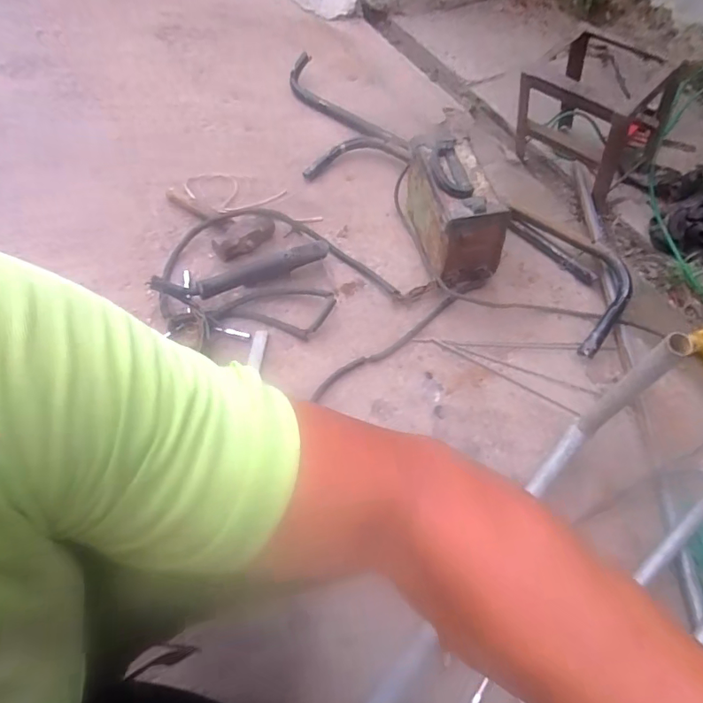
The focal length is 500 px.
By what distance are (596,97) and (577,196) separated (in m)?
0.264

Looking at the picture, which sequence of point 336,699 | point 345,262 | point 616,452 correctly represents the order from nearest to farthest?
point 336,699
point 616,452
point 345,262

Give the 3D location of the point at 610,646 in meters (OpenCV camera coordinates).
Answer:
(0.104, 0.119, 0.199)

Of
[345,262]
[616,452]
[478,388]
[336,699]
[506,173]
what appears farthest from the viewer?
[506,173]

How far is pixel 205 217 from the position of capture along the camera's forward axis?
1.202 metres

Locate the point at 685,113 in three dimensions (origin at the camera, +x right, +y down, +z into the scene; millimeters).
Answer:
(1005, -715, 1491)

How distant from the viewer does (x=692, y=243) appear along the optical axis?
1.144 meters

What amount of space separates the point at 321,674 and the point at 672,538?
568mm

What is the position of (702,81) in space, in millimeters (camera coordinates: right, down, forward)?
(1046, -803, 1477)

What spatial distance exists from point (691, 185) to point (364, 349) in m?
0.962

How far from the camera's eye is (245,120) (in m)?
1.492

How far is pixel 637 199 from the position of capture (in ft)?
4.327

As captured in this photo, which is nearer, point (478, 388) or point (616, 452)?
point (616, 452)

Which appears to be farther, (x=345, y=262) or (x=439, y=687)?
(x=345, y=262)

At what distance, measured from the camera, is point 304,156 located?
138.2 cm

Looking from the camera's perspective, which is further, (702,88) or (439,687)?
(702,88)

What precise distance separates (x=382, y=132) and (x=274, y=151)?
1.017 feet

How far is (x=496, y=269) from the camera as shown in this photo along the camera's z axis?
109.7 centimetres

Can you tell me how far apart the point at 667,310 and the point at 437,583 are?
1114 millimetres

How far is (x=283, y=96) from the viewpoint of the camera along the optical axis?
5.226ft

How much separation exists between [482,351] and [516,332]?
0.089 meters

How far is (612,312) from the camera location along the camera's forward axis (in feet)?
3.302

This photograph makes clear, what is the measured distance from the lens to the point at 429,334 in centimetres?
103.0
